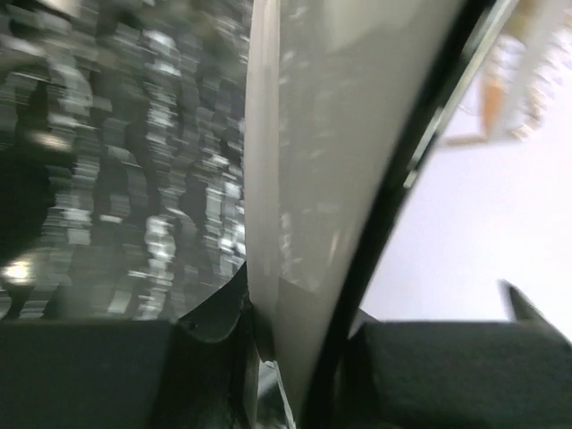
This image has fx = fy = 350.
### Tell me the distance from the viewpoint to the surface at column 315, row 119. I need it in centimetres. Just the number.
7.0

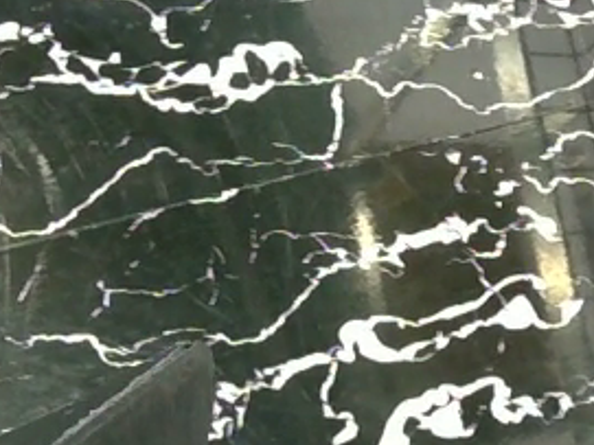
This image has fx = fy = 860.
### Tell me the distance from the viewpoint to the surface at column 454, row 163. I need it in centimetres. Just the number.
40.0

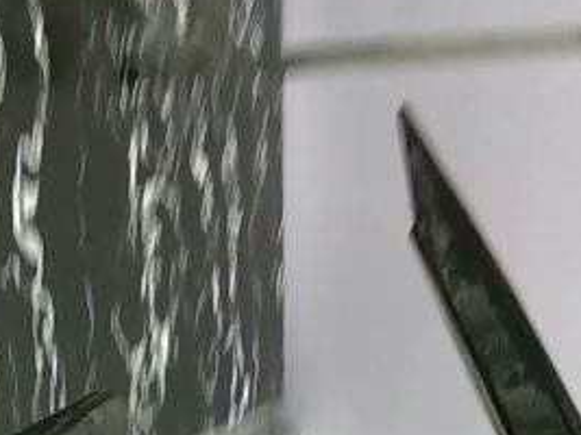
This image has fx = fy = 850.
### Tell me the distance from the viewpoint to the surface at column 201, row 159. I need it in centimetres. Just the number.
73.9

